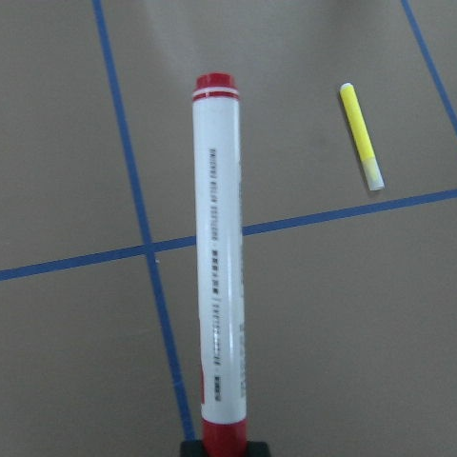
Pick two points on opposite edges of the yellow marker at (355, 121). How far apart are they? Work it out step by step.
Real size ≈ 12.8 cm
Endpoints: (344, 84), (377, 190)
Apparent size = √((377 - 344)² + (190 - 84)²) = 111 px
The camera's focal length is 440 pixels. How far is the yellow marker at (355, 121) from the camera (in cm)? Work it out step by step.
Depth = focal length × real size / apparent size = 440 × 12.8 / 111 = 50.7 cm
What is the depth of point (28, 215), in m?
0.433
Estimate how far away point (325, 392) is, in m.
0.427
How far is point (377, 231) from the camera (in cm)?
47.5
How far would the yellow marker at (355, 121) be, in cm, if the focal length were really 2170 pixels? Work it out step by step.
Depth = focal length × real size / apparent size = 2170 × 12.8 / 111 = 250.2 cm
